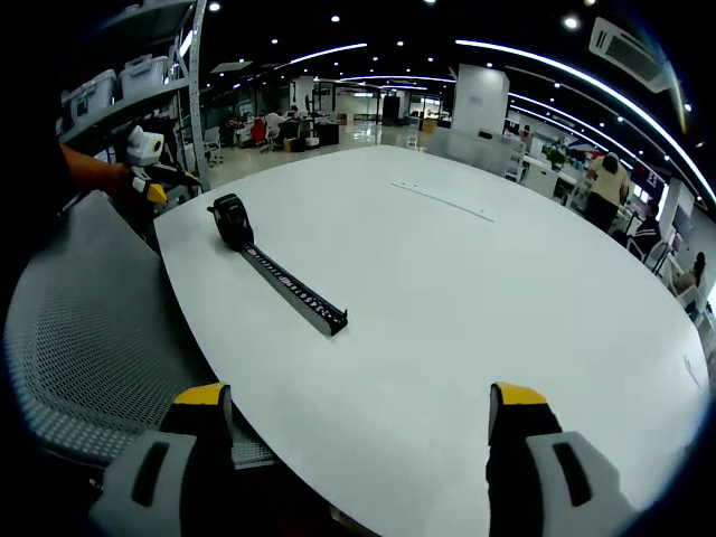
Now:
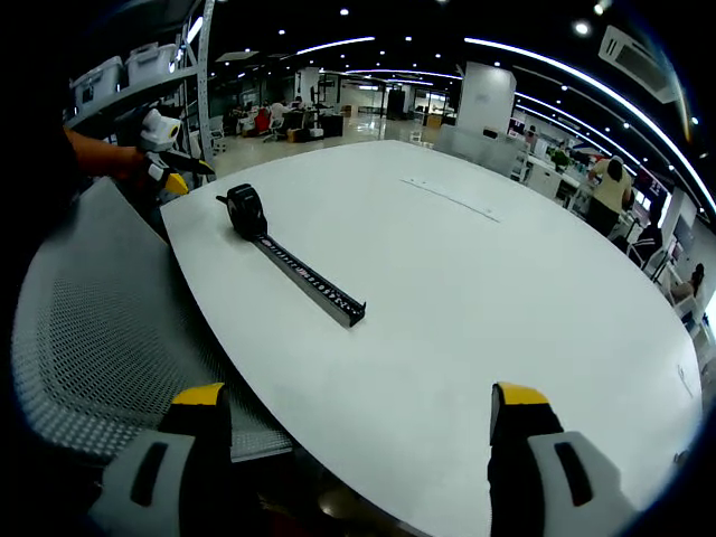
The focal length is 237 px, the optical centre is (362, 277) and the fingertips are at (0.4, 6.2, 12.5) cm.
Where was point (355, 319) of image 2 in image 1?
[336, 328]
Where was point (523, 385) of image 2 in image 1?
[521, 385]
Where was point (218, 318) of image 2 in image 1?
[204, 330]
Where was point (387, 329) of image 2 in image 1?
[373, 336]
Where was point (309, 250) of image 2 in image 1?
[295, 257]
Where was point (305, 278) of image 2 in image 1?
[288, 286]
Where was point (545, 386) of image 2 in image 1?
[545, 385]
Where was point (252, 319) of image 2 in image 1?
[235, 330]
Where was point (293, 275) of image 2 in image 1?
[277, 284]
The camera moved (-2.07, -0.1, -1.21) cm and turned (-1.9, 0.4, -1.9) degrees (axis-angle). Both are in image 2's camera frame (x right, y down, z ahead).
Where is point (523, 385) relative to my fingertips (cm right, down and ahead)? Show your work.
Same point in image 1: (521, 385)
Lens distortion: too large to triangulate
Estimated depth: about 21.0 cm
Right of the camera: about 18.9 cm
Down from the camera: about 12.7 cm
Offset = (right, down, depth) - fingertips = (18.9, 12.7, 21.0) - (0.4, 6.2, 12.5) = (18.5, 6.5, 8.5) cm
Would closing now pinch that exact spot? no
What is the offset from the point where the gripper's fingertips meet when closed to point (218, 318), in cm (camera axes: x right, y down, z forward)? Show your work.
Same point in image 1: (204, 330)
Lens distortion: too large to triangulate
Estimated depth: about 25.0 cm
Right of the camera: about -17.6 cm
Down from the camera: about 5.0 cm
Offset = (right, down, depth) - fingertips = (-17.6, 5.0, 25.0) - (0.4, 6.2, 12.5) = (-18.0, -1.2, 12.5) cm
Would closing now pinch that exact spot? no
